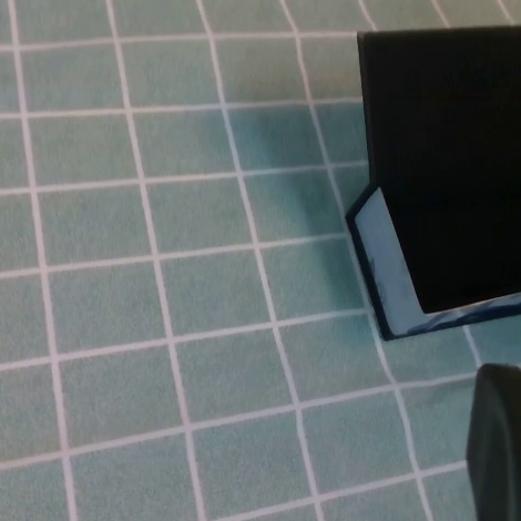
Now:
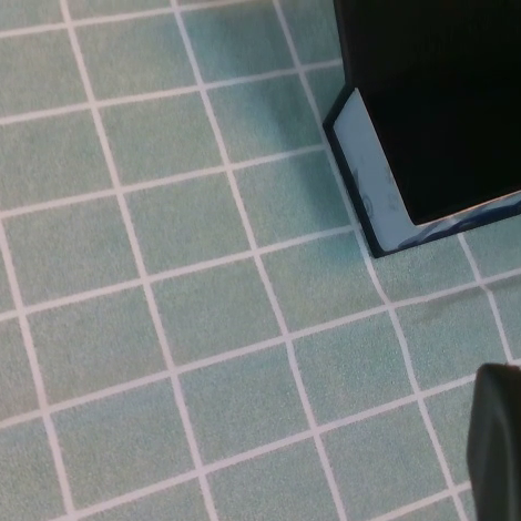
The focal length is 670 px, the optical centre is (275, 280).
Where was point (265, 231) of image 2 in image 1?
[285, 306]
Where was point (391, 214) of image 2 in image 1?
[403, 300]
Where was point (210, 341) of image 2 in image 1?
[224, 403]
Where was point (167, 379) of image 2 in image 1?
[182, 434]
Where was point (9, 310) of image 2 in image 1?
[44, 356]
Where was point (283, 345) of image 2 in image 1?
[293, 413]
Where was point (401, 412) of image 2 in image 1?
[400, 489]
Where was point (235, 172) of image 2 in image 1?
[262, 250]
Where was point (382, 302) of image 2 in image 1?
[389, 381]
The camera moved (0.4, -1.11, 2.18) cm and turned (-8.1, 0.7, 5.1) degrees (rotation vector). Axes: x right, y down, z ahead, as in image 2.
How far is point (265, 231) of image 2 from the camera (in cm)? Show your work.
Same point in image 1: (285, 306)
Lens distortion: small
Corrected for the turn = (285, 306) rotated by (8.1, -0.7, -5.1) degrees = (275, 211)
Parallax in y = 211 - 231 = -20 px
Pixels from centre = 211 - 280 = -69 px
Depth = (focal length · move down - pixels from centre · move ahead) / parallax = (670 · (-1.11) - (-69) · 2.18) / (-20) = (-743.7 - (-150.42)) / (-20) = -593.28 / (-20) = 29.7 cm
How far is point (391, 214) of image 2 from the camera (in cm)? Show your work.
Same point in image 1: (403, 300)
Lens distortion: small
Corrected for the turn = (403, 300) rotated by (8.1, -0.7, -5.1) degrees = (392, 194)
Parallax in y = 194 - 214 = -20 px
Pixels from centre = 194 - 280 = -86 px
Depth = (focal length · move down - pixels from centre · move ahead) / parallax = (670 · (-1.11) - (-86) · 2.18) / (-20) = (-743.7 - (-187.48)) / (-20) = -556.22 / (-20) = 27.8 cm
